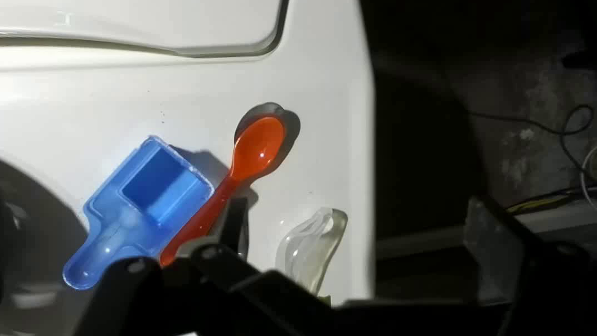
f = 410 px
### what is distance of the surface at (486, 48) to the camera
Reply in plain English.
Maybe 1.33m.

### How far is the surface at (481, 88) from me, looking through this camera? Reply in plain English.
I'd say 1.35m.

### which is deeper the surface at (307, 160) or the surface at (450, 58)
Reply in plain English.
The surface at (450, 58), by depth.

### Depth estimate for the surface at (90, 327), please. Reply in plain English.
Estimated at 0.09m.

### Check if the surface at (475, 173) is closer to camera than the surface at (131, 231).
no

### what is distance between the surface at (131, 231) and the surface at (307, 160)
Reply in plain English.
About 0.16m.

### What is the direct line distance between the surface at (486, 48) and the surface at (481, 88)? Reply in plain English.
The distance is about 0.13m.

